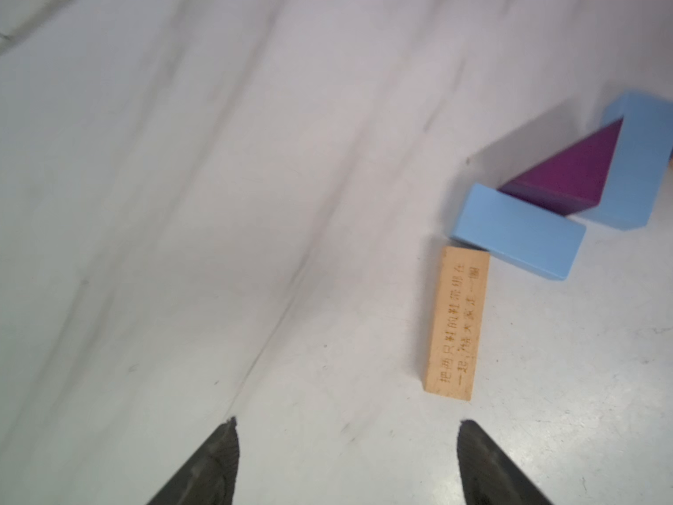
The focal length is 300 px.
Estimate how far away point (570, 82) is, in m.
0.158
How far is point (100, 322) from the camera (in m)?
0.189
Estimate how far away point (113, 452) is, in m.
0.188
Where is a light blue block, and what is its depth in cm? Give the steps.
Location: (528, 236)
Edges: (462, 209), (575, 255)
Apparent span = sqrt((575 - 462)^2 + (255 - 209)^2) = 122 px
True span ≈ 5.7 cm
Depth = focal length * true span / apparent span = 300 * 5.7 / 122 = 14.0 cm
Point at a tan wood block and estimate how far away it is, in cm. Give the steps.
Location: (460, 291)
Edges: (433, 319), (480, 326)
Apparent span = sqrt((480 - 433)^2 + (326 - 319)^2) = 48 px
True span ≈ 2.3 cm
Depth = focal length * true span / apparent span = 300 * 2.3 / 48 = 14.4 cm
